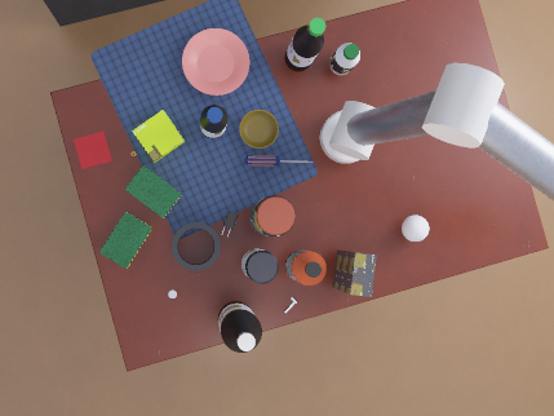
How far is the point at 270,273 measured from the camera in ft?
4.37

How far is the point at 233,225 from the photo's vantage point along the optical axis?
1.42 metres

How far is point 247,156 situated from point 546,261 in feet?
3.98

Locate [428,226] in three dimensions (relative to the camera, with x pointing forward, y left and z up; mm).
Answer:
(1451, -318, -40)

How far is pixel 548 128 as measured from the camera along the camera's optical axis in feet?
7.22

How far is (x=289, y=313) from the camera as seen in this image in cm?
145.6

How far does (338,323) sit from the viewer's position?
2.10 metres

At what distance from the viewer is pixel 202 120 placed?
1343 millimetres

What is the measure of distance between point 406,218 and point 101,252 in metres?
0.65

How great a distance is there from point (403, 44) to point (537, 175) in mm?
591

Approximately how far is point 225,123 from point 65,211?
86.9 centimetres

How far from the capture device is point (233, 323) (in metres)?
1.23

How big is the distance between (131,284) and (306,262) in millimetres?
380

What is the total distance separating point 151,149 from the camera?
1.40m

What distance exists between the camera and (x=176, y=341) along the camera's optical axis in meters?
1.43

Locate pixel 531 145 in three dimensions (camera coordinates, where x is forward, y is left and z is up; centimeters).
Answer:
(99.2, -36.3, 9.0)

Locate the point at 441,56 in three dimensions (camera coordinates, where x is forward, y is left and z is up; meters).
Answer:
(1.516, -0.360, 0.334)

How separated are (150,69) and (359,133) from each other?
476 millimetres
